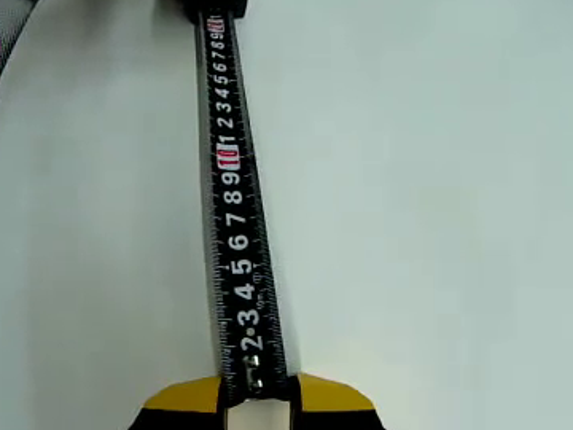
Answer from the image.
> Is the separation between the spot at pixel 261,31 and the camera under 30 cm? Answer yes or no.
Yes
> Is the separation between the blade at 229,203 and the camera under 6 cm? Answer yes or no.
No
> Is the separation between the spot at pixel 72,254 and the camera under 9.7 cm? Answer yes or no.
No
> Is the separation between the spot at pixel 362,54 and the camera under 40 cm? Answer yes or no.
Yes
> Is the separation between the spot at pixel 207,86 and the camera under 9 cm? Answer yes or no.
No
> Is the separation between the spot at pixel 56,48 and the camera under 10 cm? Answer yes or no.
No
